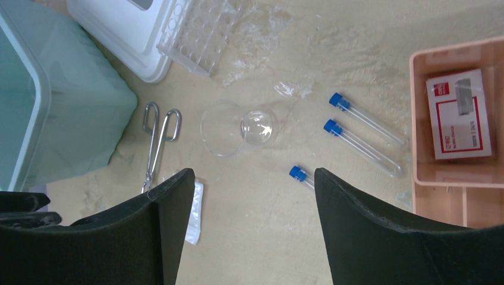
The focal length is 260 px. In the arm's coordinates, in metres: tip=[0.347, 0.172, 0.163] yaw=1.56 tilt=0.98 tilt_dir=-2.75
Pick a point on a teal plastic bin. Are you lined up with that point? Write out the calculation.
Teal plastic bin: pixel (69, 100)
Where the gripper would land if it went straight down: (325, 156)
Gap right in the picture ≈ -0.291 m
Gap up in the picture ≈ 0.070 m
Picture right, in the arm's axes = (cos(yaw), sin(yaw)) = (cos(1.56), sin(1.56)) = (0.011, 1.000)
Picture up, in the arm's axes = (-sin(yaw), cos(yaw)) = (-1.000, 0.011)
Move = gap right · picture right + gap up · picture up = -0.291 · (0.011, 1.000) + 0.070 · (-1.000, 0.011) = (-0.073, -0.290) m
New position = tip + move = (0.347, 0.172) + (-0.073, -0.290) = (0.274, -0.118) m
Length of the move = √((-0.073)² + (-0.290)²) = 0.299 m
Lined up (within 0.02 m)? 0.299 ≥ 0.02, so no
